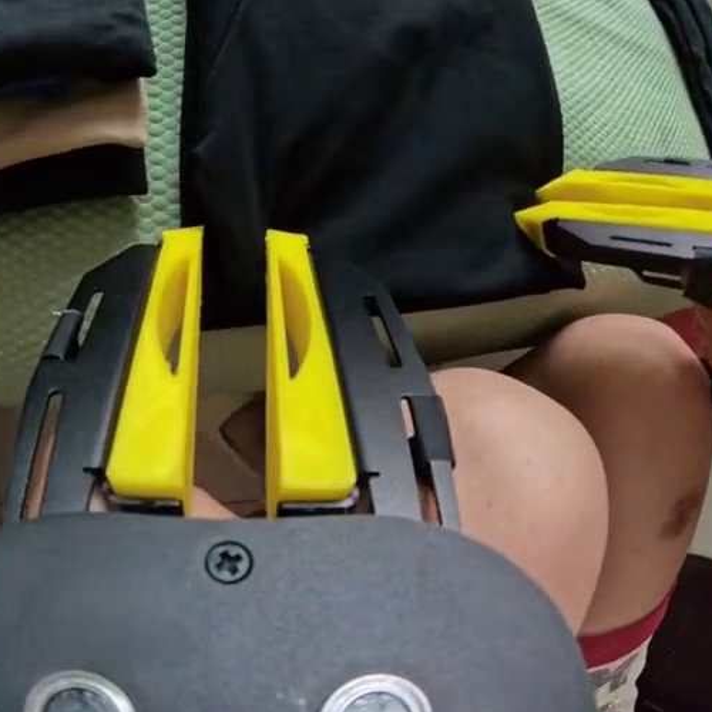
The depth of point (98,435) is 6 cm.
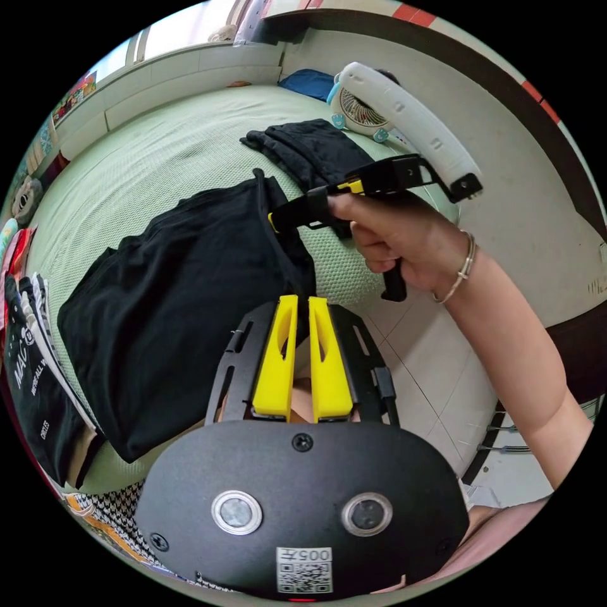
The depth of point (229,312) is 26 cm.
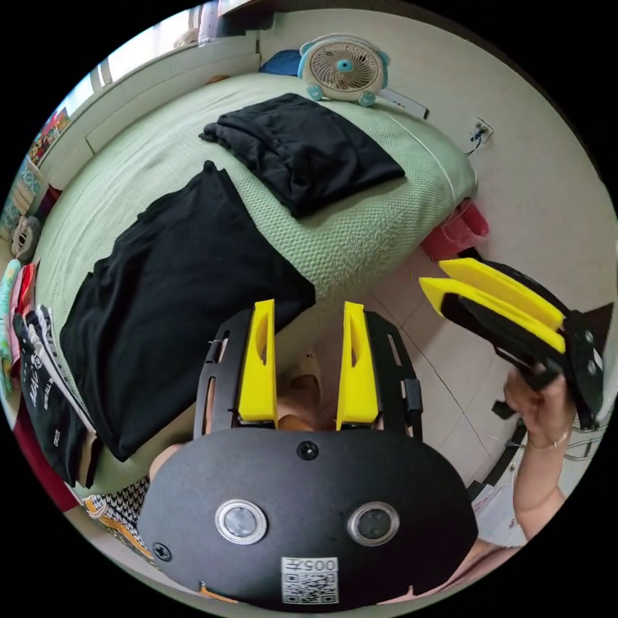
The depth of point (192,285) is 23 cm.
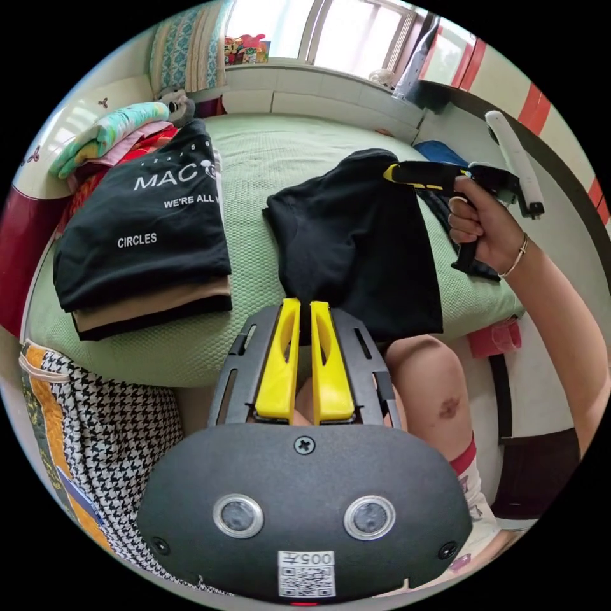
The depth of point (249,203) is 39 cm.
